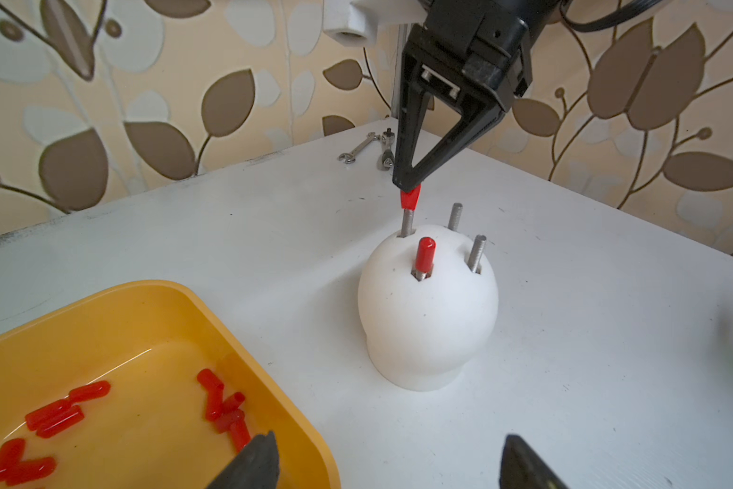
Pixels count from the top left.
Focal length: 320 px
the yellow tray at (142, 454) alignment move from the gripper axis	173 mm left, 119 mm down
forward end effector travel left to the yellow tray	81 mm
